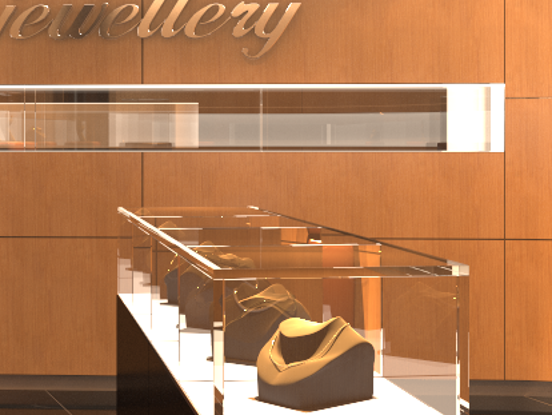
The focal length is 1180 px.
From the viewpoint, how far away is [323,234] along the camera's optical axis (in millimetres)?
3693

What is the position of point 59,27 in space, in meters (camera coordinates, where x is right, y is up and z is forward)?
(-1.29, 1.08, 6.96)

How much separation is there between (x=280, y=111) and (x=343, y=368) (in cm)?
442

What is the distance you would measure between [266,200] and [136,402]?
293 cm

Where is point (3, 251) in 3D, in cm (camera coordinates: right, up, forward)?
(-164, -27, 705)

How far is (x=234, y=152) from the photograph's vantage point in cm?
707

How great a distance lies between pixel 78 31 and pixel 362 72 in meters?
1.71

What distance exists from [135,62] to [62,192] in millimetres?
902

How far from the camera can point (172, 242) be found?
3.36 metres

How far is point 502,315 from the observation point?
7.17 m

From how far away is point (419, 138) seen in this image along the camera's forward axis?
7102mm

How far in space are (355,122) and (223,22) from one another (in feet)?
3.24

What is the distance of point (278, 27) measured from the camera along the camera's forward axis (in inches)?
275

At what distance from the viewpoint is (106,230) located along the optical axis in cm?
707

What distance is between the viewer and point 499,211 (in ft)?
23.4

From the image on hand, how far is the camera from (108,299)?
7088 mm

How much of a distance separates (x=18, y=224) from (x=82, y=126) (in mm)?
711

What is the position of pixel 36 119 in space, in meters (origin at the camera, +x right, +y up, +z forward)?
(-1.44, 0.53, 7.02)
